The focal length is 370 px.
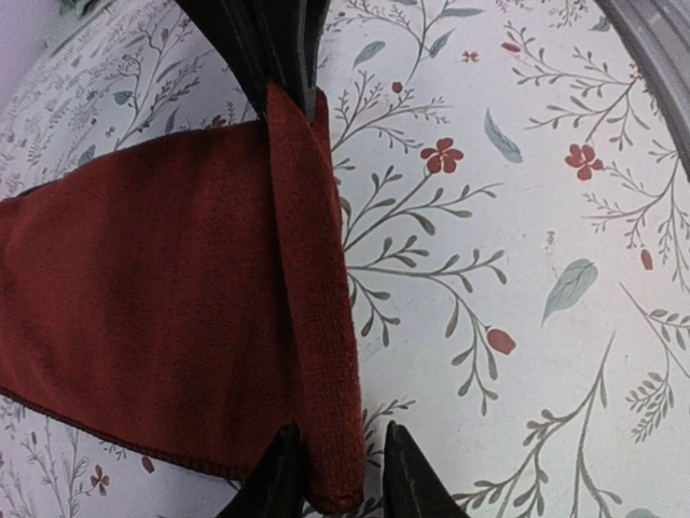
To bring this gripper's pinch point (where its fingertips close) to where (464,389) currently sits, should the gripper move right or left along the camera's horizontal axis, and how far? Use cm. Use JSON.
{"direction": "right", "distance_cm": 4.0}

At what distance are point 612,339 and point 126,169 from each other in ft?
0.763

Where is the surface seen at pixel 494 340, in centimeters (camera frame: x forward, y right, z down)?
(11.4, 5.1, 2.9)

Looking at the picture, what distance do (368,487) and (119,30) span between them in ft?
1.513

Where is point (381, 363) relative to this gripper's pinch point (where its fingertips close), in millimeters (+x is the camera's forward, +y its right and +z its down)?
(27, 13, -15)

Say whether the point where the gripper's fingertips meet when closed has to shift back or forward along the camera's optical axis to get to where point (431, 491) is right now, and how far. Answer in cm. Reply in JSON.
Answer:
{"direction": "back", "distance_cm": 3.3}

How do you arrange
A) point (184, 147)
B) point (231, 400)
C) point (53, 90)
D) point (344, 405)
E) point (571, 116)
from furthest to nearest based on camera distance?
point (53, 90)
point (184, 147)
point (571, 116)
point (231, 400)
point (344, 405)

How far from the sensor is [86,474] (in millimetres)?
127

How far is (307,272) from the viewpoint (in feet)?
0.345

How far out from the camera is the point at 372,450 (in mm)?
110

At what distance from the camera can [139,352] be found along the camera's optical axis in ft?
0.431

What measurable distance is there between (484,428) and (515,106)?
136 millimetres

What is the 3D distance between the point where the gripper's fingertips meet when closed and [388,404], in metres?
0.026

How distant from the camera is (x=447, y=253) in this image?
0.427ft

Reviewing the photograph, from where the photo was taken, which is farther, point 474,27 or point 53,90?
point 53,90

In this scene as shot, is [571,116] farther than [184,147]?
No

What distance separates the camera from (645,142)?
4.93 inches

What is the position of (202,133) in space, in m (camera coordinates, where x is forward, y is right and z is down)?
(0.168, -0.070, -0.060)

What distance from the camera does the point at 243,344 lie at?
0.408 ft

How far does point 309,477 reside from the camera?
8.6cm

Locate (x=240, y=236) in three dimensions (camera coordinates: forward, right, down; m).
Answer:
(0.139, -0.039, -0.006)

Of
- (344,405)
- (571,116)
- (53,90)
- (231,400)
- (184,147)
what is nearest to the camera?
(344,405)

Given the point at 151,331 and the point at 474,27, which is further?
the point at 474,27

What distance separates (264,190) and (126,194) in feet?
0.263

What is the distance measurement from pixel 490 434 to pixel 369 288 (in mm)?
66

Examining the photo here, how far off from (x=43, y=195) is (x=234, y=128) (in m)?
0.146

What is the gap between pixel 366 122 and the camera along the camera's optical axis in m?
0.162
